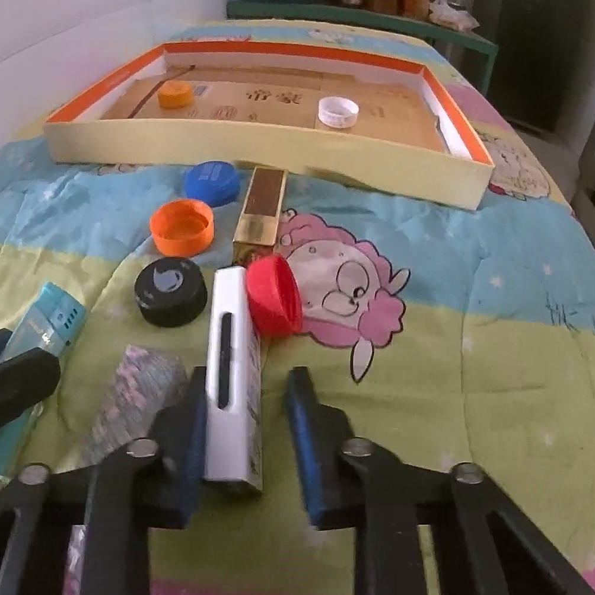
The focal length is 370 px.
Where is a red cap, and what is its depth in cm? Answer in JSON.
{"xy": [276, 295], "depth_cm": 12.4}
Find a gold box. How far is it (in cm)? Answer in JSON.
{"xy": [261, 212], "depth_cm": 16.5}
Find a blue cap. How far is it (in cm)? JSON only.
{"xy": [212, 183], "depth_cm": 18.9}
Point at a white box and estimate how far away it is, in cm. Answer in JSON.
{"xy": [231, 352], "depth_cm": 11.2}
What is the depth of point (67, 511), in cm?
6.1
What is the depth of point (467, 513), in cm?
5.2
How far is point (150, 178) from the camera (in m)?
0.208
